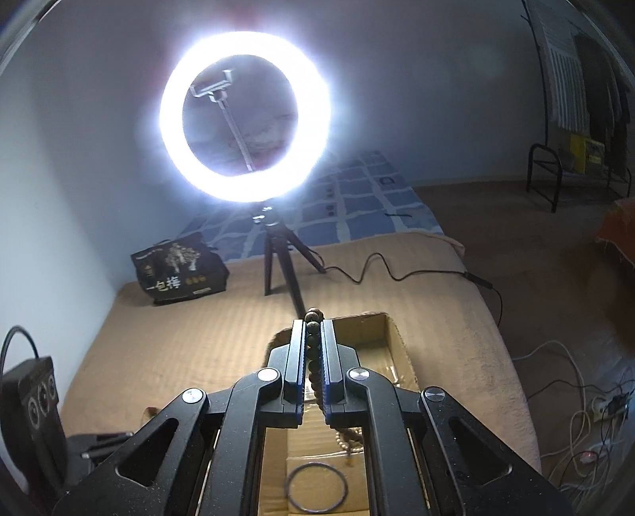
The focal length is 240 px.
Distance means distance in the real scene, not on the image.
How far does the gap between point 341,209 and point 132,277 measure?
78.7 centimetres

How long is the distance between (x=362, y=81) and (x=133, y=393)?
171.7cm

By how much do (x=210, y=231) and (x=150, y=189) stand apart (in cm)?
34.4

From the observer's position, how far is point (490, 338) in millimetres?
289

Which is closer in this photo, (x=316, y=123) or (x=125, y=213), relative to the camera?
(x=316, y=123)

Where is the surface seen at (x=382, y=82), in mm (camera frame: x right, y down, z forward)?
(427, -1098, 1141)

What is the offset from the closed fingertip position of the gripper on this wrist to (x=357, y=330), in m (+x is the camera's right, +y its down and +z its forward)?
(0.062, 0.056, 0.199)

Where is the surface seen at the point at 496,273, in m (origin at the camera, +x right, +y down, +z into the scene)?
(0.744, 0.038, 0.785)

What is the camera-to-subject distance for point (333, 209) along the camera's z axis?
0.78 m

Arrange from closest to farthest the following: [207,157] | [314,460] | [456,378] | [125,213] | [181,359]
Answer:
1. [314,460]
2. [456,378]
3. [207,157]
4. [181,359]
5. [125,213]

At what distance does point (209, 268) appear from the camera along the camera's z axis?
514 mm

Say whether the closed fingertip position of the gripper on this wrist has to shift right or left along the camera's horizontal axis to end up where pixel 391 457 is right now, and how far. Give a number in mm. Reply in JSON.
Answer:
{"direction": "right", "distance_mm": 17}

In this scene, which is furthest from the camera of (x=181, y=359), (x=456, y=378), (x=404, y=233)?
(x=404, y=233)

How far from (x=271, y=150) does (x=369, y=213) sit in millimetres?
461

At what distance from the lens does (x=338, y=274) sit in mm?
498

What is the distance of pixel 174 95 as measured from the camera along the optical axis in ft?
0.82

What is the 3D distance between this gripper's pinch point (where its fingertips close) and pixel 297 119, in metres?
0.26

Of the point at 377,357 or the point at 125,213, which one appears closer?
the point at 377,357

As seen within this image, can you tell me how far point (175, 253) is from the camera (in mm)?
498

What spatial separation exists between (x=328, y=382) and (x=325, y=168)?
1226 mm

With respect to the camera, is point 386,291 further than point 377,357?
Yes

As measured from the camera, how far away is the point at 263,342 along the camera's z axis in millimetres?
400

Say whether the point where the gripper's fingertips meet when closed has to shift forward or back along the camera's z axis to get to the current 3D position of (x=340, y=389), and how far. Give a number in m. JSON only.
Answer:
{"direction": "back", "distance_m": 0.058}

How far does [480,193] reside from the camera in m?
1.30

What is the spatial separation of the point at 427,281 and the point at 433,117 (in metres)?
1.38

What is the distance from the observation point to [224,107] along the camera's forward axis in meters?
0.27

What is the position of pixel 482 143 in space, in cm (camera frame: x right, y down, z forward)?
(117.9, -83.1, 124.0)
